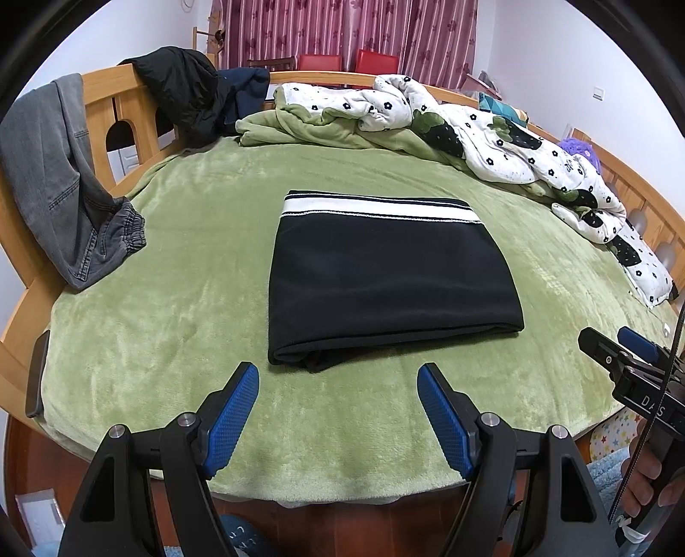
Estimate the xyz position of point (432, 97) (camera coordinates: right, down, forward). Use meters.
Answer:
(0.323, -0.689, 0.672)

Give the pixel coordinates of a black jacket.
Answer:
(180,85)

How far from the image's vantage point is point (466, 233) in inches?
14.66

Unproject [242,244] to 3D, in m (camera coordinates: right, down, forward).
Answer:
(-0.151, -0.085, 0.393)

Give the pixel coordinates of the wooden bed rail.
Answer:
[124, 98]

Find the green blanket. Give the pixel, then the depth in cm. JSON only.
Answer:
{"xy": [180, 308], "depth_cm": 29.9}

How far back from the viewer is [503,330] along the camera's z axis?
0.304m

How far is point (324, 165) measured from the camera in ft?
2.073

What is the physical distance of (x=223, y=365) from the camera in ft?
0.837

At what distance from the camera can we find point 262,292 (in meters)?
0.329

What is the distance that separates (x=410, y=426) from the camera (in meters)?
0.230

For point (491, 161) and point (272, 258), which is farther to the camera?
point (491, 161)

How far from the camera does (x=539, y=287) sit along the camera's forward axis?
1.274 ft

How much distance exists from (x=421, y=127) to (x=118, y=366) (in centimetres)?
95.0

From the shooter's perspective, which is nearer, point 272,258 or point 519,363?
point 519,363

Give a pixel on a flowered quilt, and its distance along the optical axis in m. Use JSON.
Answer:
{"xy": [505, 141], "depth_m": 0.649}

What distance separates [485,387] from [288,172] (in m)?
0.602

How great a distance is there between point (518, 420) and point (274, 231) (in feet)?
1.464

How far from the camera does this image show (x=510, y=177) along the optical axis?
0.663 m

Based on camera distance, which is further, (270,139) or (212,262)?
(270,139)

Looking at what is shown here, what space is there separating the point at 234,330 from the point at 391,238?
24.1 centimetres
